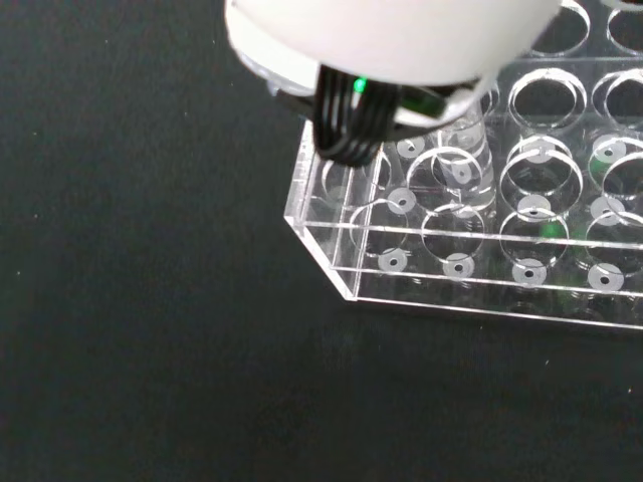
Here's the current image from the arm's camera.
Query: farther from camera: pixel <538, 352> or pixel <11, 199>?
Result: pixel <11, 199>
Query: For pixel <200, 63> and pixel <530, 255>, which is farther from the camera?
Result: pixel <200, 63>
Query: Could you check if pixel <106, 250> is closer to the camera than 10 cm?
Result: no
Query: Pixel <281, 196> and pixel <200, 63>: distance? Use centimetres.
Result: 8.7 cm
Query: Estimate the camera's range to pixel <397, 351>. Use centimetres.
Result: 21.9 cm
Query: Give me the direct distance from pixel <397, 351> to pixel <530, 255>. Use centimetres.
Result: 5.8 cm
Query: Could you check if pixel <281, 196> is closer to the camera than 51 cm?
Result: yes
